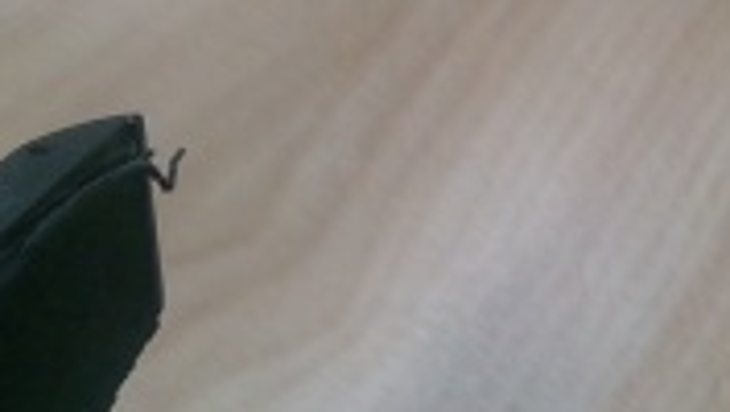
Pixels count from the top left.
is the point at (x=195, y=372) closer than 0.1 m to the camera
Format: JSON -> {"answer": false}
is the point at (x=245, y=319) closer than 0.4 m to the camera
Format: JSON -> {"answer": true}
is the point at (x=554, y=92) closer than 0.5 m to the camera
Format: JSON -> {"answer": true}
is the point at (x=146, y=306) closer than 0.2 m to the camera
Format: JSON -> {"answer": true}
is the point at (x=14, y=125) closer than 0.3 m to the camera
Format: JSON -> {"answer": true}
